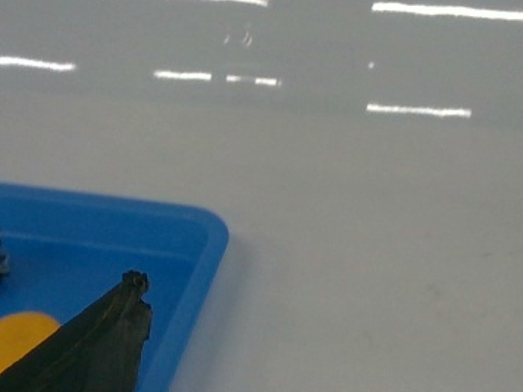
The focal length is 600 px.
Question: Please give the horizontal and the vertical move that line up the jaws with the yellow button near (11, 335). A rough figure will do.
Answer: 16 centimeters left, then 13 centimeters down.

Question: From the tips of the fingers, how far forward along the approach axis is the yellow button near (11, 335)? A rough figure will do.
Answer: 11 centimeters.

